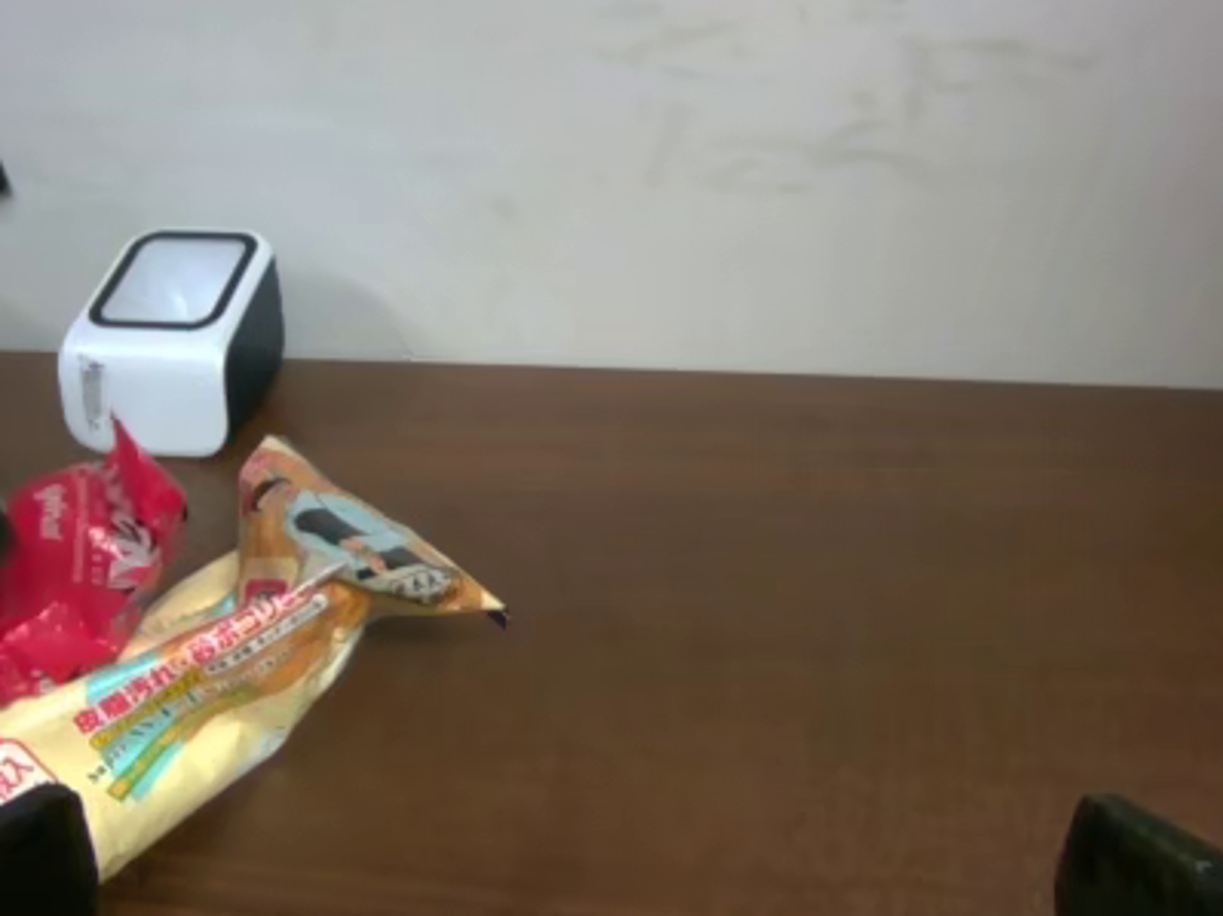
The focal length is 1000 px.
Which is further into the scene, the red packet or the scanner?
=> the scanner
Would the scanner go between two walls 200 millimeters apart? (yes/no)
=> yes
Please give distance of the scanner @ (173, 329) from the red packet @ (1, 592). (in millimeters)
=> Close to 215 millimeters.
